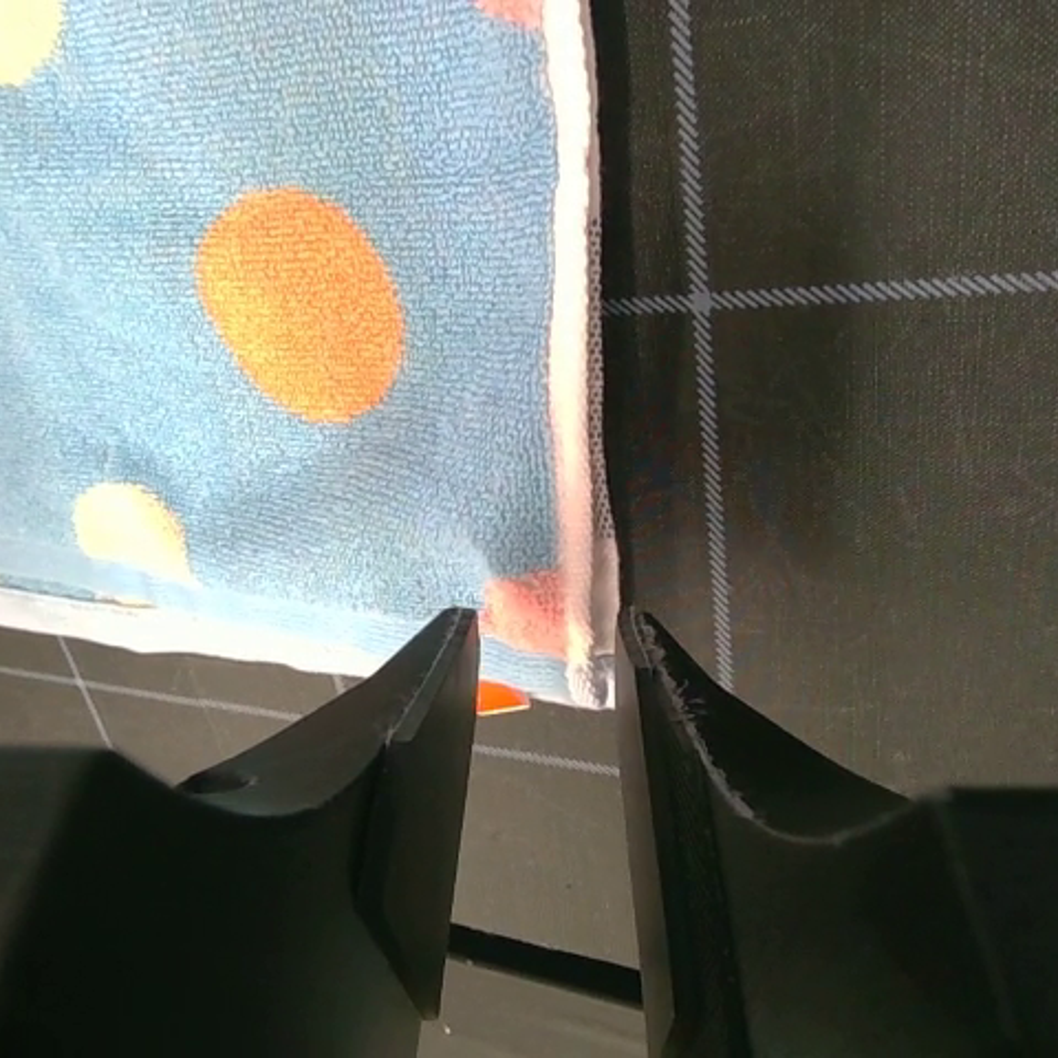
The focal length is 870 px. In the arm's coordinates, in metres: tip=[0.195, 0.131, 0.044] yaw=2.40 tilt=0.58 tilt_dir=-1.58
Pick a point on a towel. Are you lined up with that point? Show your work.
Towel: at (225, 358)
Spot straight below the gripper: (594, 570)
Error right in the image ≈ -0.087 m
Error up in the image ≈ 0.033 m
Image right, in the arm's axes = (cos(yaw), sin(yaw)) = (cos(2.40), sin(2.40)) = (-0.737, 0.675)
Image up, in the arm's axes = (-sin(yaw), cos(yaw)) = (-0.675, -0.737)
Move = error right × image right + error up × image up = -0.087 × (-0.737, 0.675) + 0.033 × (-0.675, -0.737) = (0.042, -0.083) m
New position = tip + move = (0.195, 0.131) + (0.042, -0.083) = (0.237, 0.048) m
Distance to move = √(0.042² + (-0.083)²) = 0.093 m
Lined up (within 0.02 m)? 0.093 ≥ 0.02, so no
